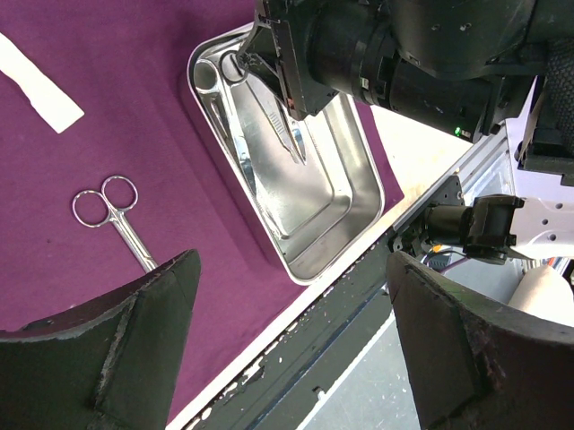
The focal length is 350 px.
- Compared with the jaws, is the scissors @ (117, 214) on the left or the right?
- Left.
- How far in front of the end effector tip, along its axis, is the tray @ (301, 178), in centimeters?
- 20 centimeters.
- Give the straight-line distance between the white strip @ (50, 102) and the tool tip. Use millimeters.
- 219 millimeters.
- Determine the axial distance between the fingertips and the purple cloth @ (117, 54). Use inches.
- 7 inches.
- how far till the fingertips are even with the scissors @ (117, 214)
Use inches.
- 4 inches.
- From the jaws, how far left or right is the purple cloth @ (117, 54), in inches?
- Left: 5 inches.
